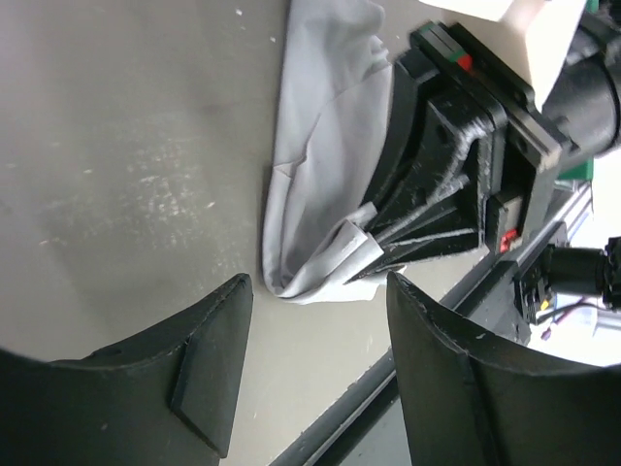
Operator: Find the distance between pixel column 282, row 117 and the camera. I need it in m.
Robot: Approx. 0.200 meters.
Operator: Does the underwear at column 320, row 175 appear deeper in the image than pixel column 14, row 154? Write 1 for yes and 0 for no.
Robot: 1
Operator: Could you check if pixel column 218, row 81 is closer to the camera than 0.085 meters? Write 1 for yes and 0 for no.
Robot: 0
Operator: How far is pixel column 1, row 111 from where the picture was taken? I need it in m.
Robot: Approx. 0.121 meters.
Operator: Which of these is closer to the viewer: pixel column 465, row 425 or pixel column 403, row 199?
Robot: Pixel column 465, row 425.
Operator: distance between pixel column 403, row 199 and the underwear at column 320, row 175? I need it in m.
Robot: Approx. 0.063 meters.
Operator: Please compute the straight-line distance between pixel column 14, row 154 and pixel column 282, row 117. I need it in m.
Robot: Approx. 0.118 meters.
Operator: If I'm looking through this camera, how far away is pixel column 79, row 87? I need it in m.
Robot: Approx. 0.135 meters.
